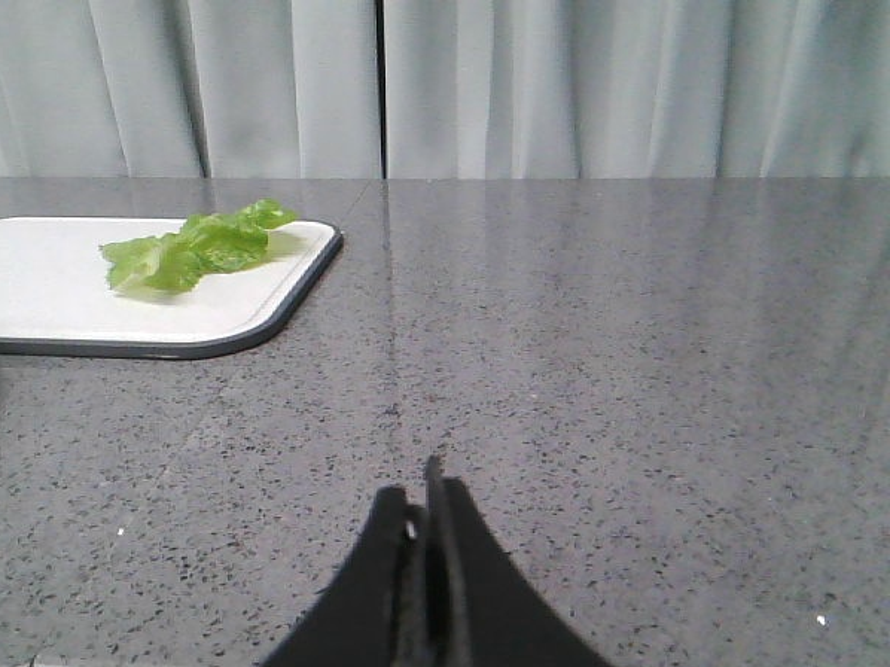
1. Tell me the sideways offset of the lettuce relative to the end effector. (in centimetres)
Left by 15.4 cm.
